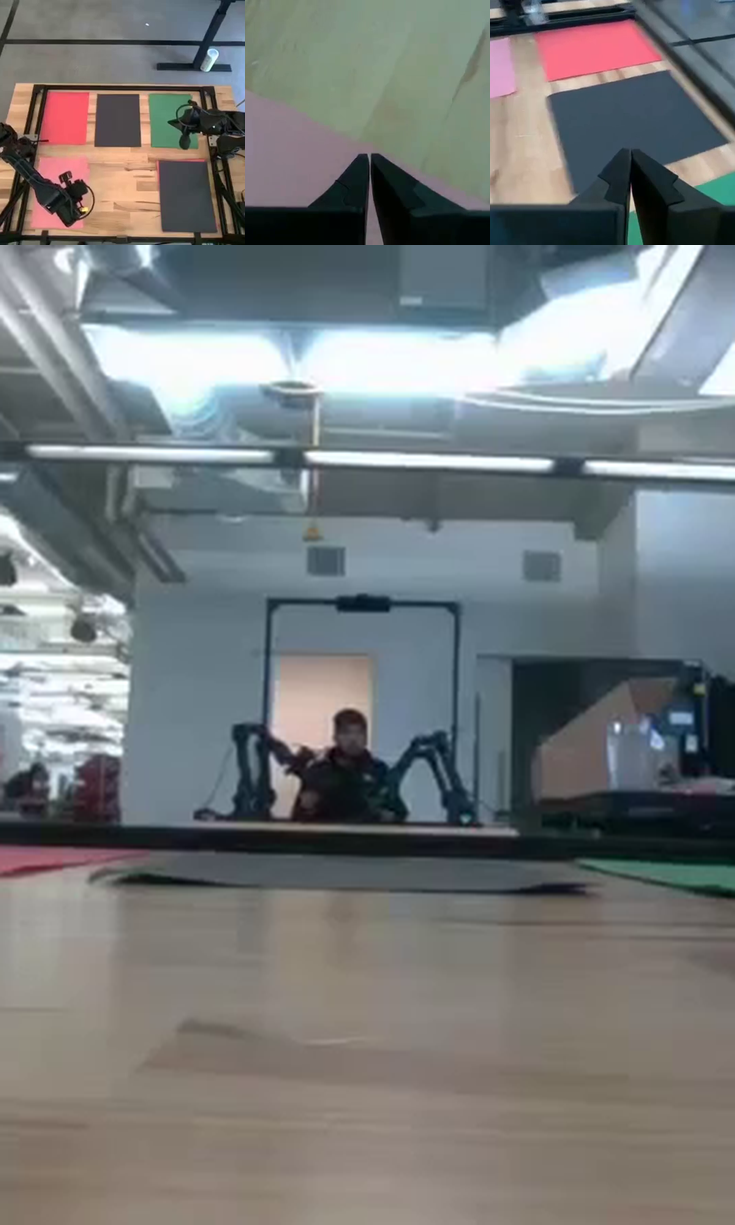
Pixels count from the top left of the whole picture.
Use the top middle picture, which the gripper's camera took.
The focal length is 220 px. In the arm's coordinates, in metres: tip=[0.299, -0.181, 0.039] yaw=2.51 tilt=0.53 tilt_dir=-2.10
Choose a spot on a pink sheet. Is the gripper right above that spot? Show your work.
Pink sheet: at (293, 156)
Where the gripper would land: (360, 163)
Error right in the picture ≈ -0.049 m
Error up in the picture ≈ 0.005 m
Picture right, in the arm's axes = (cos(yaw), sin(yaw)) = (cos(2.51), sin(2.51)) = (-0.807, 0.590)
Picture up, in the arm's axes = (-sin(yaw), cos(yaw)) = (-0.590, -0.807)
Move = error right × picture right + error up × picture up = -0.049 × (-0.807, 0.590) + 0.005 × (-0.590, -0.807) = (0.037, -0.033) m
New position = tip + move = (0.299, -0.181) + (0.037, -0.033) = (0.336, -0.214) m
Length of the move = √(0.037² + (-0.033)²) = 0.050 m
Lined up (within 0.02 m)? 0.050 ≥ 0.02, so no
